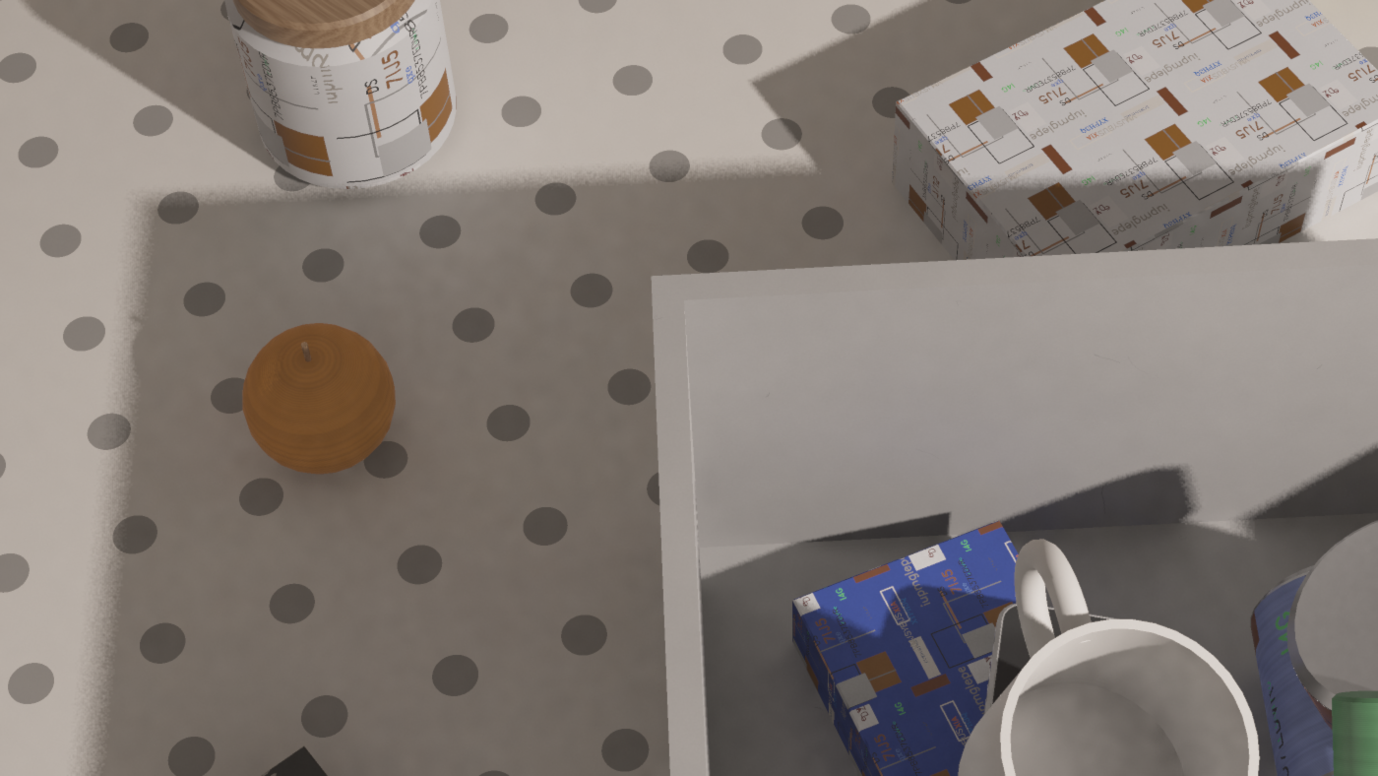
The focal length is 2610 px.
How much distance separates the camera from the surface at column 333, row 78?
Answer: 106.5 centimetres
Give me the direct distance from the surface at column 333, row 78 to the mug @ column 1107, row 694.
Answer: 41.3 centimetres
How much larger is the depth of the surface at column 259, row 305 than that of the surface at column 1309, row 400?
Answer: 14.7 centimetres
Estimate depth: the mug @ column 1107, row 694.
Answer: 87.3 centimetres
